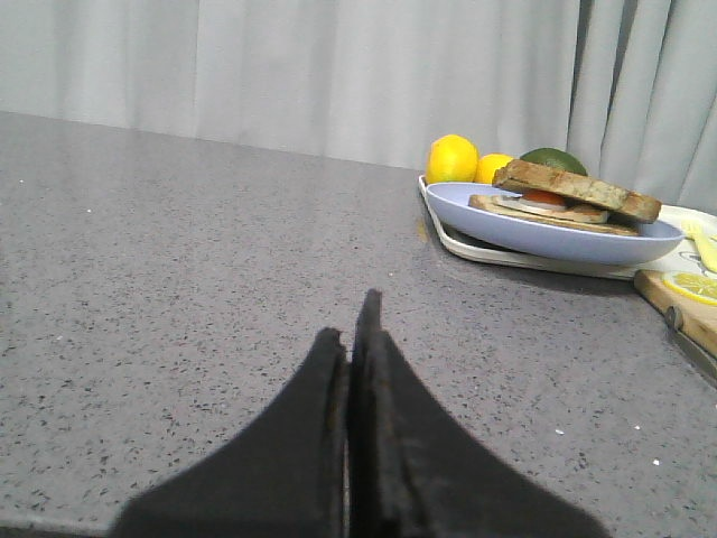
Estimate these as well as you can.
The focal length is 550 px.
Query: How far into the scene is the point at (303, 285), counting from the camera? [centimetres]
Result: About 38.1cm.
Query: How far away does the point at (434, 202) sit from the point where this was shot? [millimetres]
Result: 488mm from the camera.
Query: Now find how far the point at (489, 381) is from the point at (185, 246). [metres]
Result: roughly 0.246m
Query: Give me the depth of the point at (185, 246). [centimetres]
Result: Maybe 41.8cm.
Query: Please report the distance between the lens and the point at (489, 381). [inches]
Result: Depth: 11.8in.
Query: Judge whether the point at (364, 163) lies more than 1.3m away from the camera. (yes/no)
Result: no
